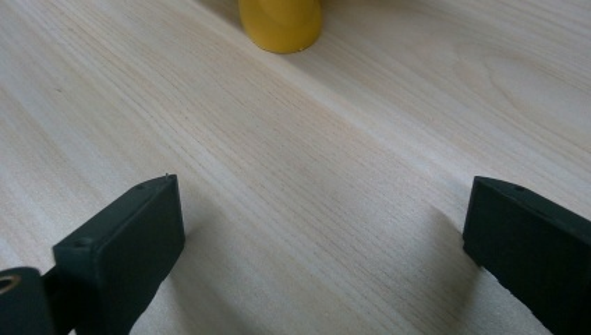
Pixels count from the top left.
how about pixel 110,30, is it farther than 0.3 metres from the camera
no
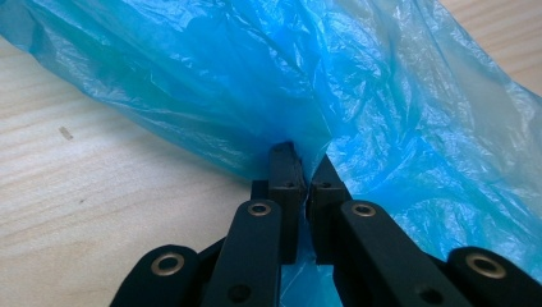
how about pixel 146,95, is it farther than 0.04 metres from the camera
yes
